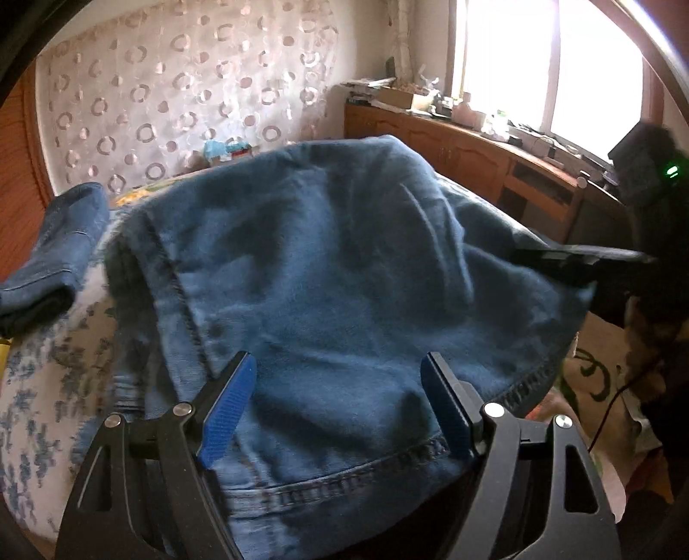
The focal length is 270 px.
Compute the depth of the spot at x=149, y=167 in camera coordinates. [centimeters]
Somewhere near 134.8 centimeters.
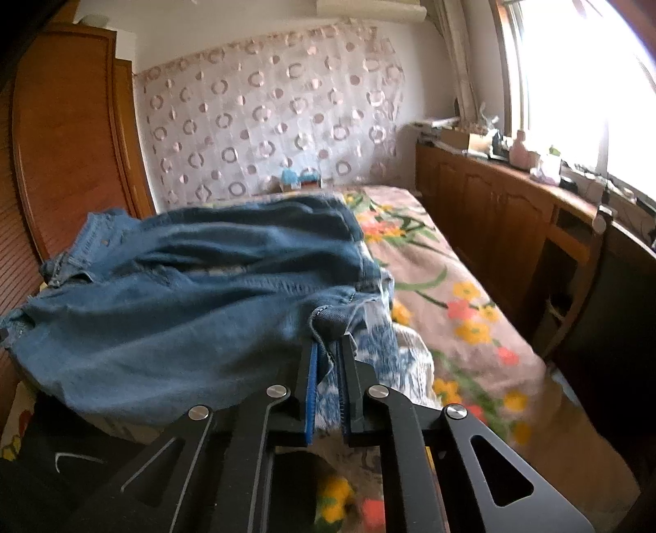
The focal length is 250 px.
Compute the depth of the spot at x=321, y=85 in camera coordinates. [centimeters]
Somewhere near 151.4 centimeters.
